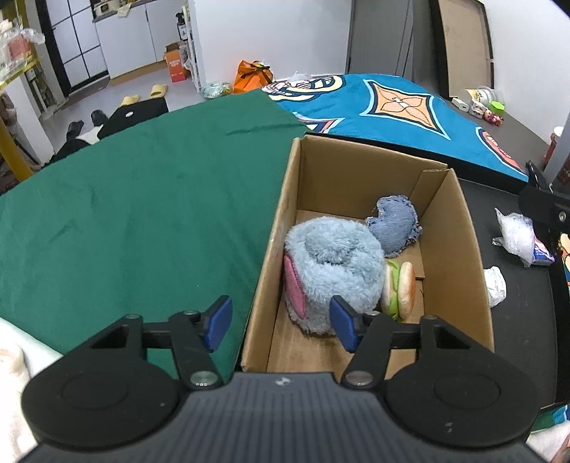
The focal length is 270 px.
Compute the depth of the spot at pixel x=333, y=34 in camera coordinates. -> 125cm
Would you say the spot at pixel x=305, y=178 or the spot at pixel x=474, y=78 is farther from the camera? -> The spot at pixel x=474, y=78
Which one is less deep in the scene, the spot at pixel x=259, y=81 or the spot at pixel x=89, y=281? -> The spot at pixel x=89, y=281
Would you say the spot at pixel x=464, y=77 sits under 20cm away from the camera? -> No
What's the depth to the spot at pixel x=195, y=93? -> 149cm
Between the spot at pixel x=464, y=77 and the spot at pixel x=259, y=81, how far is it? -> 95cm
